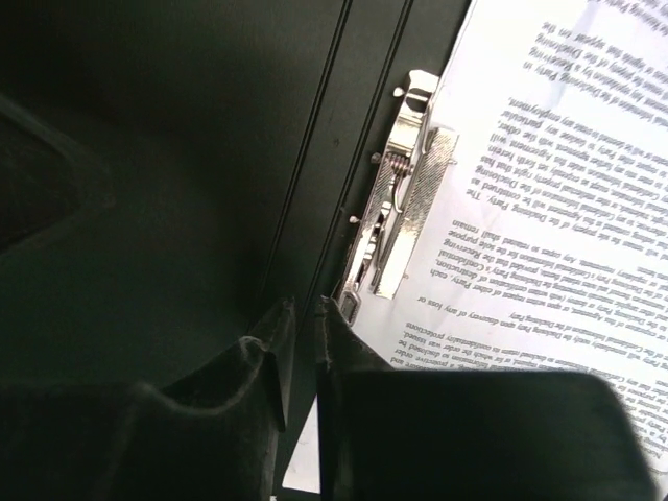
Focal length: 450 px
Measured from the camera, the closer of the folder near column 144, row 157 and the spot at pixel column 165, row 431 is the spot at pixel column 165, row 431.
The spot at pixel column 490, row 46 appears at a camera distance of 158mm.
Between the metal clip near column 399, row 188 and the folder near column 144, row 157, the distance is 93mm.
The camera is separated from the spot at pixel column 211, row 106 by 156mm.
Along the camera's viewing axis, the metal clip near column 399, row 188 is 171mm out.
The spot at pixel column 96, row 265 and the spot at pixel column 253, row 404 differ in depth, and the closer of them is the spot at pixel column 253, row 404.
In this image, the depth of the files near column 593, row 188 is roughly 180mm.
The camera's distance to the spot at pixel column 367, row 211 comes out to 173mm.
